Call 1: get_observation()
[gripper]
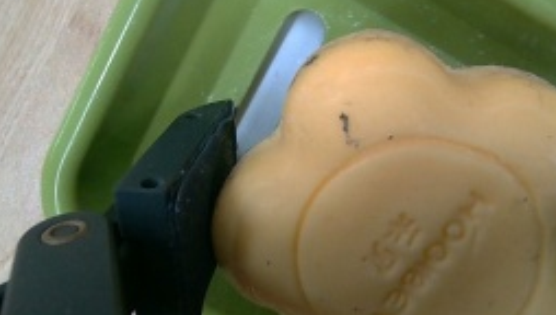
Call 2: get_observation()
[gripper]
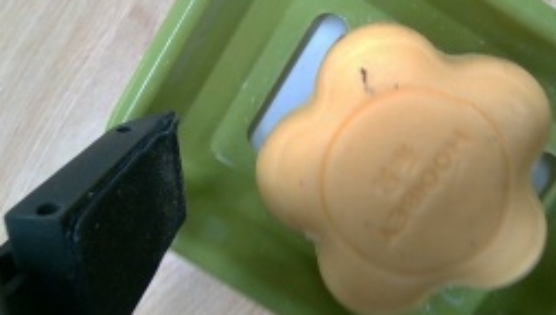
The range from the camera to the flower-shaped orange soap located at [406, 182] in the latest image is 9.3 cm.
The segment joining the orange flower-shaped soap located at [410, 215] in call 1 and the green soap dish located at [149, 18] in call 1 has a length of 6.0 cm.
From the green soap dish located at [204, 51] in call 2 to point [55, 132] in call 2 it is 6.6 cm.
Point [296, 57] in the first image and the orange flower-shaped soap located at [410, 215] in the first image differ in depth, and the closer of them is the orange flower-shaped soap located at [410, 215] in the first image.
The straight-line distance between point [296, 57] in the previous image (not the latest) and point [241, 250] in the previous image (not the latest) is 5.7 cm.
